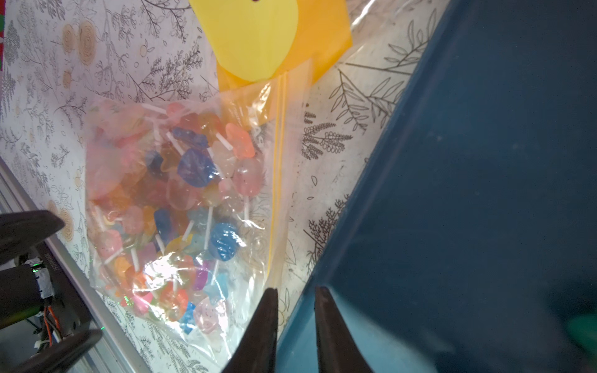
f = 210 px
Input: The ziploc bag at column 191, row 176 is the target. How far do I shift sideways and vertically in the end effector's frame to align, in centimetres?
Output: left by 6.8 cm, then up by 3.0 cm
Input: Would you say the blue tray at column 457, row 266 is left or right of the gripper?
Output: right
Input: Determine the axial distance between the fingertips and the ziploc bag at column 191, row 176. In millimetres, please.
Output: about 60 mm
